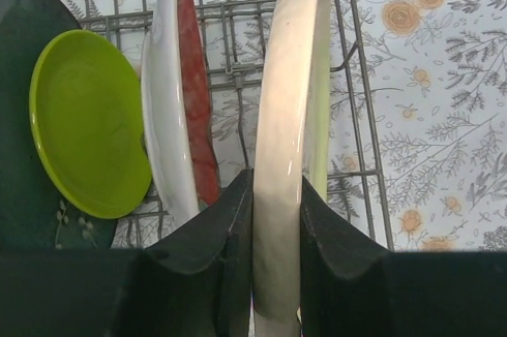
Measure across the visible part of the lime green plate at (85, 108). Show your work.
True span ≈ 14.2 cm
Edge pixels: (75, 30), (99, 217)
Span in pixels = √((99 − 75)² + (217 − 30)²) = 189 px
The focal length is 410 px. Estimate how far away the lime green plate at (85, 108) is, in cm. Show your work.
Distance from the camera = focal length × true span ÷ span in pixels = 410 × 14.2 ÷ 189 = 30.8 cm
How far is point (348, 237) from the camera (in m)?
0.09
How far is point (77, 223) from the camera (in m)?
0.30
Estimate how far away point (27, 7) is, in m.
0.26
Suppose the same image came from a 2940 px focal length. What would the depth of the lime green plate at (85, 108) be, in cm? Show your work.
Distance from the camera = focal length × true span ÷ span in pixels = 2940 × 14.2 ÷ 189 = 220.9 cm
